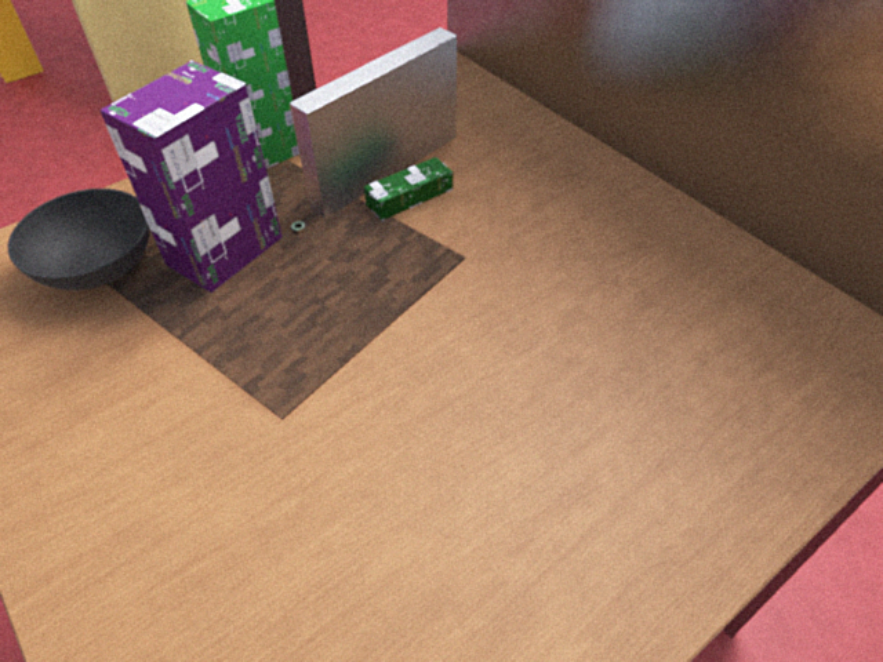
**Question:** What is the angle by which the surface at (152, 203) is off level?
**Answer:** 90°

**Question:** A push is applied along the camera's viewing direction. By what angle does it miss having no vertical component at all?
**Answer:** 49°

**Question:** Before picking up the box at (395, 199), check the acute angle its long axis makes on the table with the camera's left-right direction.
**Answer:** 34°

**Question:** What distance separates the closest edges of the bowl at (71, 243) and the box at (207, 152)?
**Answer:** 0.7 cm

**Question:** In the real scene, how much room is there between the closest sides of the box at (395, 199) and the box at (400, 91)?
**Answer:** 1.8 cm

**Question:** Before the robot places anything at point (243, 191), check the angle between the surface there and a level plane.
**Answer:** 90°

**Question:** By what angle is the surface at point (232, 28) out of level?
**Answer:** 90°

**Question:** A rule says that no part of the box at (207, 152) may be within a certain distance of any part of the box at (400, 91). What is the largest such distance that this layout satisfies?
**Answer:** 6.2 cm

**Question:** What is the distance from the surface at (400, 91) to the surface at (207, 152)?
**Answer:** 28.4 cm

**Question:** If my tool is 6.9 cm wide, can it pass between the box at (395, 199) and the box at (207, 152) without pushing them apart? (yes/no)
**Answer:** yes

